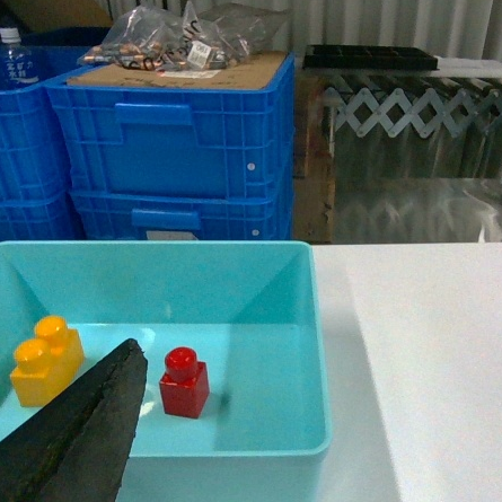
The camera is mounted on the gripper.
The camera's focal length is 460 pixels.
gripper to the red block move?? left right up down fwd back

Left: 9.4 cm, down: 21.2 cm, forward: 18.2 cm

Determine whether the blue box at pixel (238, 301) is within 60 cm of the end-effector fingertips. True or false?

True

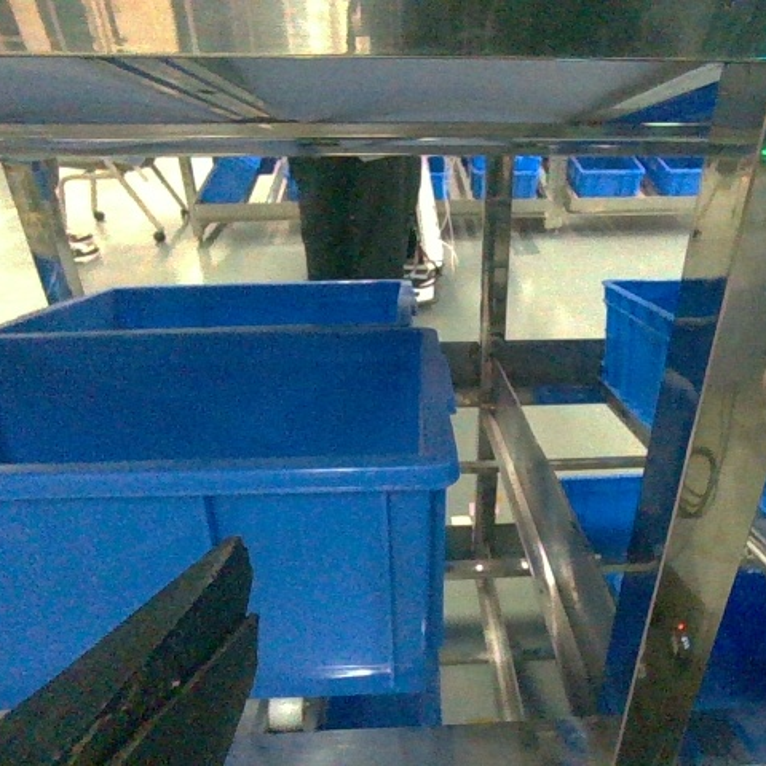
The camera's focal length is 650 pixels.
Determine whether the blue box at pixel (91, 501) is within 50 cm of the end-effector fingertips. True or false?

True

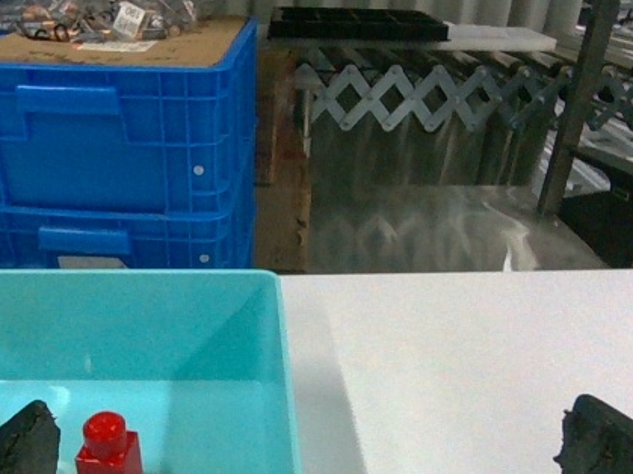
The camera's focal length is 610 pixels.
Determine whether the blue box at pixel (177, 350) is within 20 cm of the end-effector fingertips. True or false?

False

